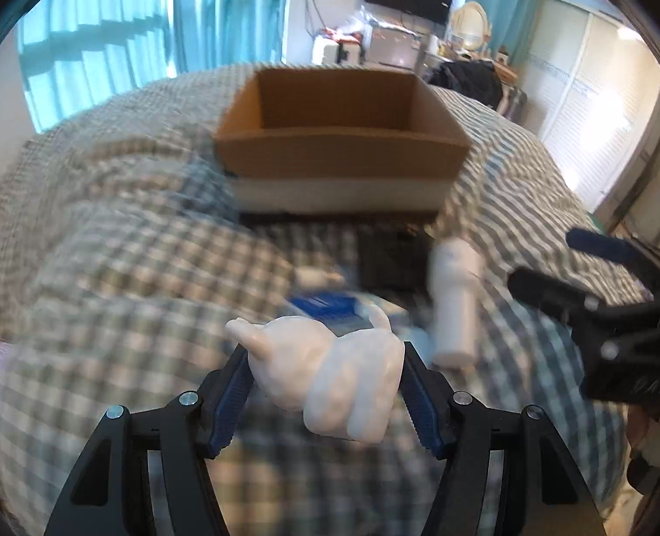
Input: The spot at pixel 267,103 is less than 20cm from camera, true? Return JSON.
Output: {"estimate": false}
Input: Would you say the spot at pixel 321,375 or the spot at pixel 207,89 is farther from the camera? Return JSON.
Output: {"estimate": "spot at pixel 207,89"}
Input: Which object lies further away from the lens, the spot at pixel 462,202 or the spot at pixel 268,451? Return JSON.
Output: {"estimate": "spot at pixel 462,202"}
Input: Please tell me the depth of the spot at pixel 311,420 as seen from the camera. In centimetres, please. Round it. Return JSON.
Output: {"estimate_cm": 8}
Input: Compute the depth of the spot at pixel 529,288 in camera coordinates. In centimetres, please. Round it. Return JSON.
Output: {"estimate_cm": 10}
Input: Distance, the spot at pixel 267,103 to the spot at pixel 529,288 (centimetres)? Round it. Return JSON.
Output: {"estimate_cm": 36}
